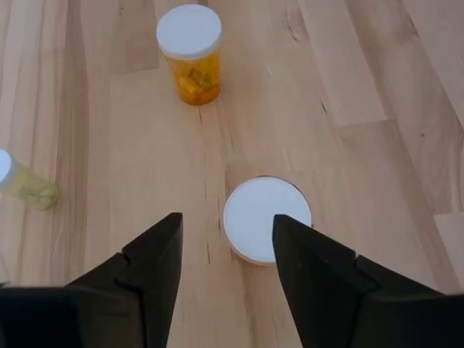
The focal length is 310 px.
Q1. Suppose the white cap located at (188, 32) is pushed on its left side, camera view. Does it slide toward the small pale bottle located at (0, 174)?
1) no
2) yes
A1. 1)

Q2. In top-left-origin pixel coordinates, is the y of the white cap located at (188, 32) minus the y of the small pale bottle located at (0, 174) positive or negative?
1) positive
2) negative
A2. 2)

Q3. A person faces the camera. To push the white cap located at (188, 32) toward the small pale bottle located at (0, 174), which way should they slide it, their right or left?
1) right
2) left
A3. 1)

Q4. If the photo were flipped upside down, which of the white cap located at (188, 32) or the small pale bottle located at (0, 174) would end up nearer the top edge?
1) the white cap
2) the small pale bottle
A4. 2)

